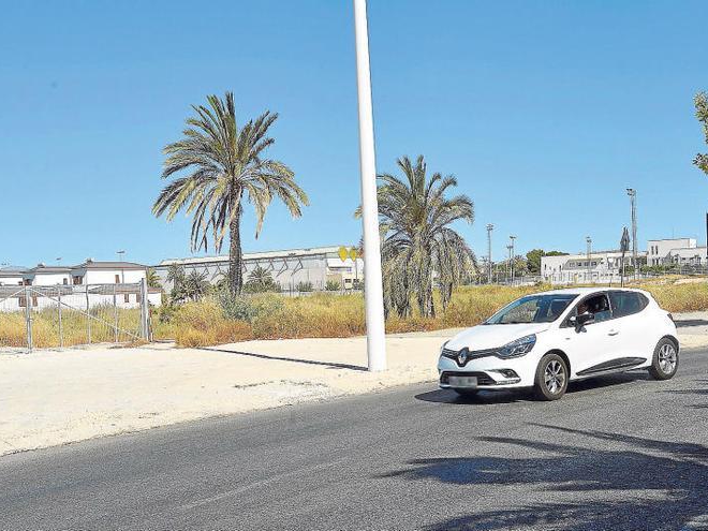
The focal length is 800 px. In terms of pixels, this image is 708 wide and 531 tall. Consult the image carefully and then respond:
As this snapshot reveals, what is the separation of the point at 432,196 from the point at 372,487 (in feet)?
78.9

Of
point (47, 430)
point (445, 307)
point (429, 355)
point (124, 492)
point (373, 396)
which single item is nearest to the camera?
point (124, 492)

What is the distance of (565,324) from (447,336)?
43.2ft

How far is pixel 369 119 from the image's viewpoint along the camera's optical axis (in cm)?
1537

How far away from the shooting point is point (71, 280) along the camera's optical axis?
3094 inches

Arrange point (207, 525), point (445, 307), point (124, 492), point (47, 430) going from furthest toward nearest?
point (445, 307)
point (47, 430)
point (124, 492)
point (207, 525)

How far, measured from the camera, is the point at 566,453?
7.44 m

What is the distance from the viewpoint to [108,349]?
993 inches

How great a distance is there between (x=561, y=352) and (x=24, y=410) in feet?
26.6

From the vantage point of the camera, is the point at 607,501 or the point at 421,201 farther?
the point at 421,201

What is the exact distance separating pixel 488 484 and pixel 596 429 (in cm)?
257

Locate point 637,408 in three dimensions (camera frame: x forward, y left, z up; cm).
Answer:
(983, -351, -176)

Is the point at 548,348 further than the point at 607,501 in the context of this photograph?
Yes

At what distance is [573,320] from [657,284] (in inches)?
1559

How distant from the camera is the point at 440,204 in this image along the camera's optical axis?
97.7 feet

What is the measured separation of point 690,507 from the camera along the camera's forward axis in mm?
5596

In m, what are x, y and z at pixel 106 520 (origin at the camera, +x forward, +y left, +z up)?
(6.08, 1.85, -1.91)

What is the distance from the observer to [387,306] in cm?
2941

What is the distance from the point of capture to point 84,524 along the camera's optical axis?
6.03 m

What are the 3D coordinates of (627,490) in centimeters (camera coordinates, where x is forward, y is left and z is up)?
(608, -209, -172)

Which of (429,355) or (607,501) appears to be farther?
(429,355)

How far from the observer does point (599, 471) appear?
6.69 metres

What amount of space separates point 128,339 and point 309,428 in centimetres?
1896
